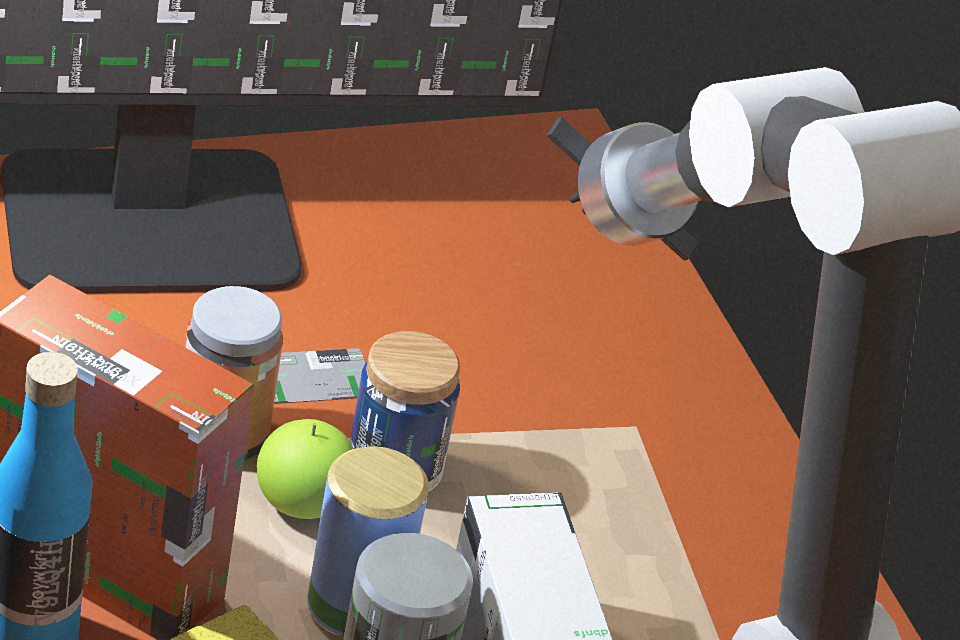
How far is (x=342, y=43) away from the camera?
200.7cm

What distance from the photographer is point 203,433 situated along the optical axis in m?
1.64

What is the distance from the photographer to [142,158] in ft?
6.73

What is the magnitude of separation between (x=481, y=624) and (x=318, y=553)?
0.384ft

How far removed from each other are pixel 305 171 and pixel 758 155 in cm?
63.8

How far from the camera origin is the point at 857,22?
3845 millimetres

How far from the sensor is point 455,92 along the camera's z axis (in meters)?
2.06

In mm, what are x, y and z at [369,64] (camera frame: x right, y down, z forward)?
(-83, -193, 2025)

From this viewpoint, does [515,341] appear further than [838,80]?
Yes

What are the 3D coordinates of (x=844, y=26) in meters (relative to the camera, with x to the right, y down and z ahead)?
(0.521, -0.419, 3.831)

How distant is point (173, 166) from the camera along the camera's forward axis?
6.768 ft

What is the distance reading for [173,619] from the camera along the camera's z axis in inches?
68.37

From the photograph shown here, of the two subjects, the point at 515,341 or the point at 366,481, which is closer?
the point at 366,481

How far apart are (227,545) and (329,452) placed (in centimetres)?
11.3

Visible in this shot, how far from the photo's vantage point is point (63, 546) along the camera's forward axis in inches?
65.29

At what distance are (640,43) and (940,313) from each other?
63.0cm
